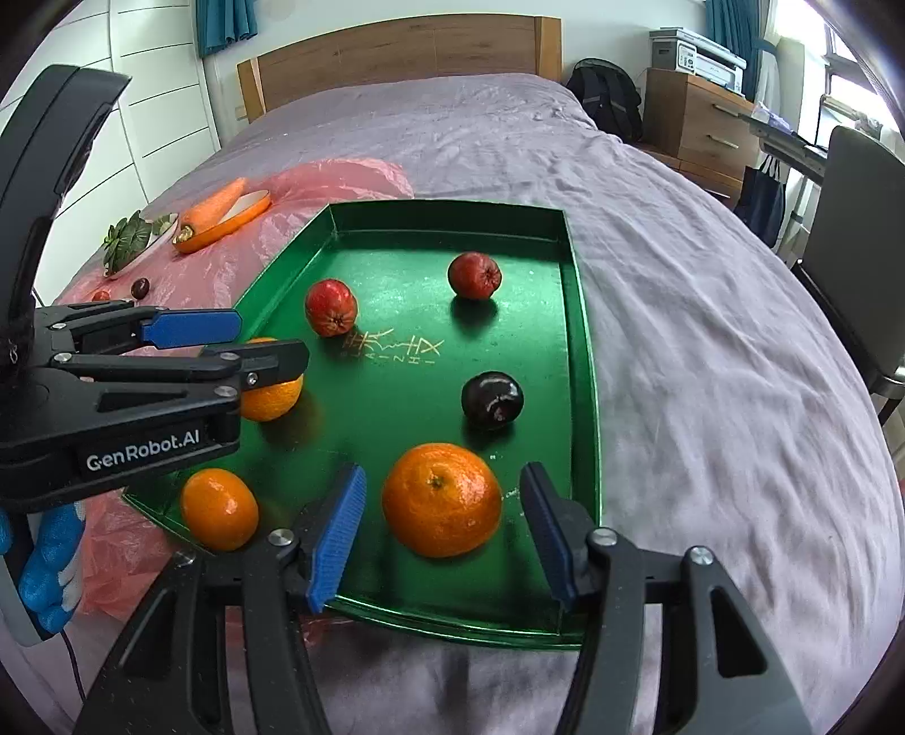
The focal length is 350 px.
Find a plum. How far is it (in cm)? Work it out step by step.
Location: (491, 400)
Opposite edges: (464, 413), (521, 389)
Apparent size = sqrt((521 - 464)^2 + (413 - 389)^2) = 62 px
Real size: about 2.8 cm
Depth = focal length * real size / apparent size = 350 * 2.8 / 62 = 15.8 cm
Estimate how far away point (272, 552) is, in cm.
6.9
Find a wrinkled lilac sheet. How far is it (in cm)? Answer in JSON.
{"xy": [707, 317], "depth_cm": 19.1}
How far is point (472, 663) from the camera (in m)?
0.096
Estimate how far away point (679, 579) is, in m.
0.060
